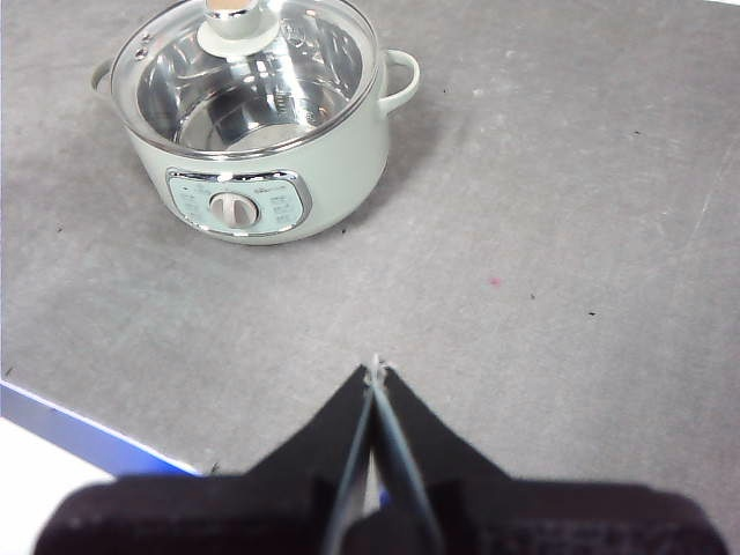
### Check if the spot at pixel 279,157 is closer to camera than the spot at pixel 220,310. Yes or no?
Yes

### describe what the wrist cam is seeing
A pale green electric cooking pot with a clear lid and a front dial sits at the upper left of a grey surface. The dark gripper jaws come in from the bottom with their tips together, and the rest of the surface is mostly bare apart from a few specks.

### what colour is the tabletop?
The tabletop is grey.

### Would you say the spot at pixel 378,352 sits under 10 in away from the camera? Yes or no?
No

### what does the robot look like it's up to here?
Probably approaching or handling an electric cooker

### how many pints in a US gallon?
8 pints

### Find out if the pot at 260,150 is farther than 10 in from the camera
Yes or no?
Yes

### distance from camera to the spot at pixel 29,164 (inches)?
23.6

